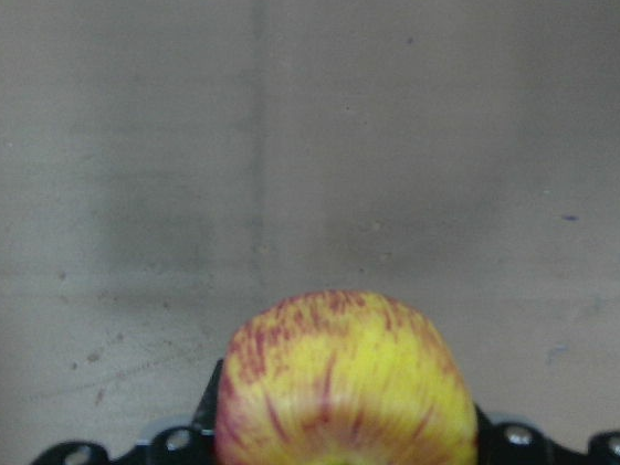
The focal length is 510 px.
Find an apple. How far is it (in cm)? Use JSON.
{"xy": [339, 377], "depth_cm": 10.9}
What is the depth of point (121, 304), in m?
0.226
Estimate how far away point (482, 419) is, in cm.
11.6
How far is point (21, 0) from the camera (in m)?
0.211
